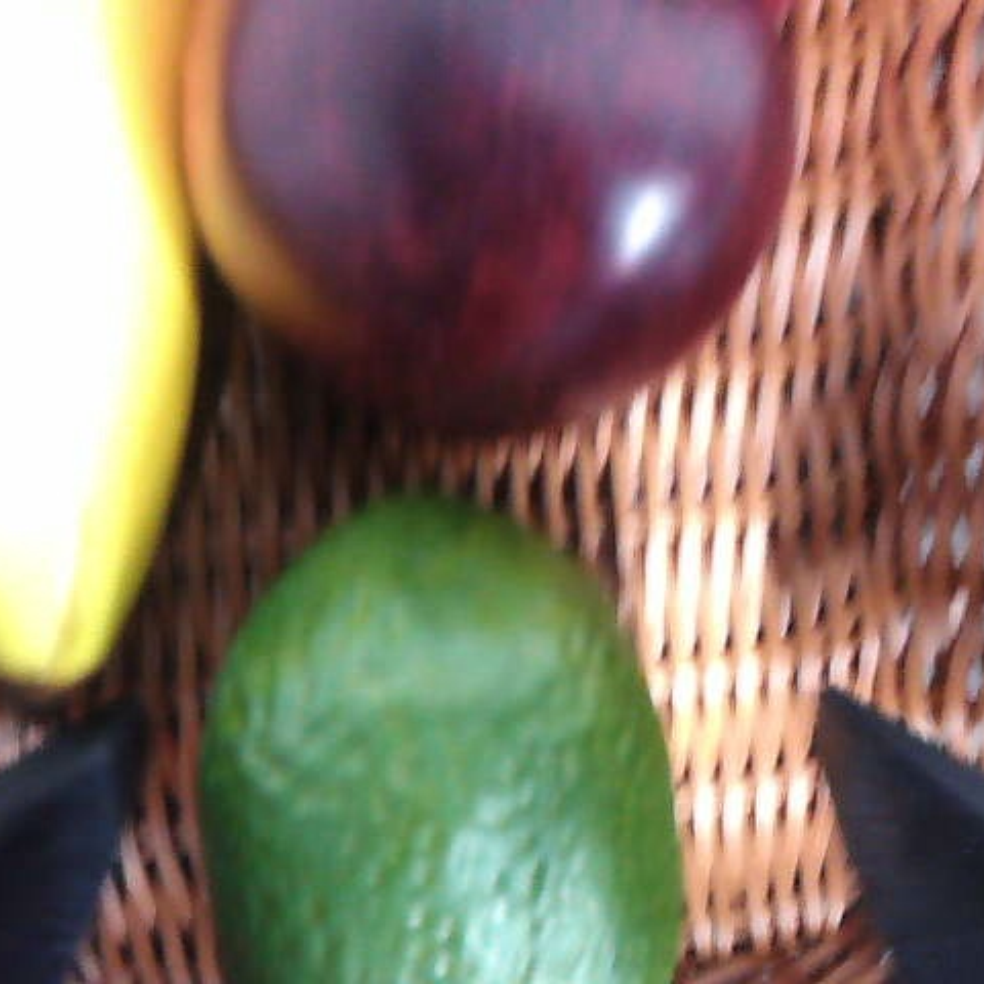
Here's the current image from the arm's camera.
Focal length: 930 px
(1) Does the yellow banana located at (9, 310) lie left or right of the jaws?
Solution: Left, that's it.
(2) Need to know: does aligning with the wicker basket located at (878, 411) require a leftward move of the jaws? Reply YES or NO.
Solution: NO
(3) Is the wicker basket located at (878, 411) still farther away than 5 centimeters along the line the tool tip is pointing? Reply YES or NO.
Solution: NO
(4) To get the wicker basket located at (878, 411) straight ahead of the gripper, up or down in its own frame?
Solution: In the tool frame, pointing straight at the wicker basket located at (878, 411) requires the gripper to move up.
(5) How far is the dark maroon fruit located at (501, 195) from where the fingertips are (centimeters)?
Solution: The dark maroon fruit located at (501, 195) is 6.9 centimeters away.
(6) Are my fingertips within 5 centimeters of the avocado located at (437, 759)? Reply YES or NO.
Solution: YES
